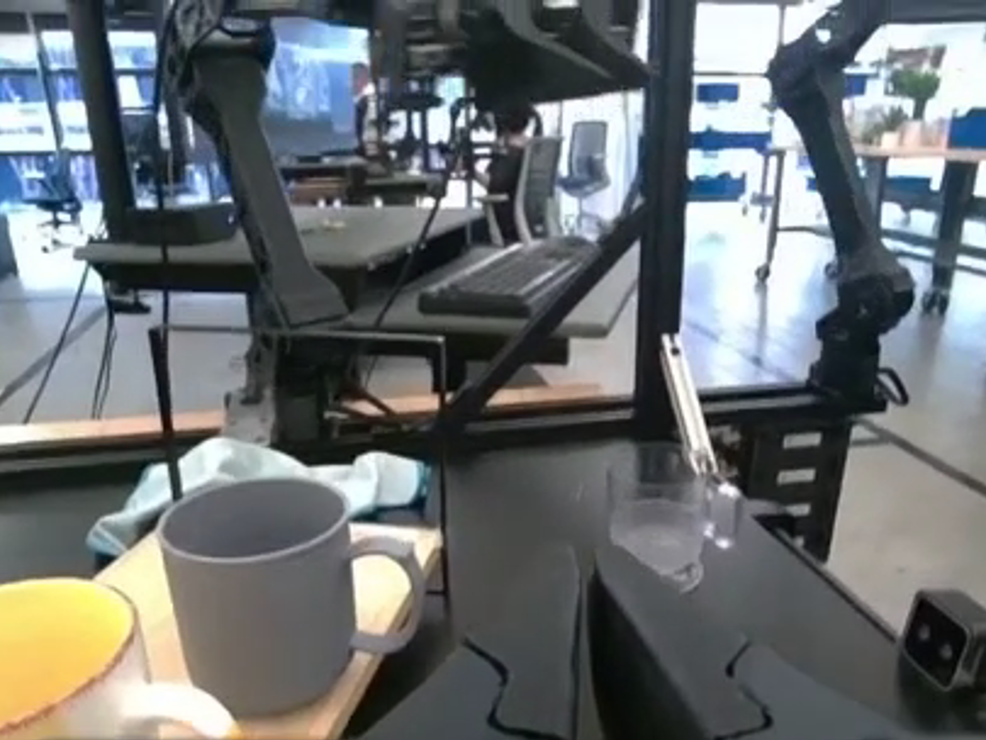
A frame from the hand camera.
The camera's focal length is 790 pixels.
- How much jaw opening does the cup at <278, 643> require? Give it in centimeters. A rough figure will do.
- roughly 11 centimeters
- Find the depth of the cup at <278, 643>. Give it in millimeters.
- roughly 348 millimeters
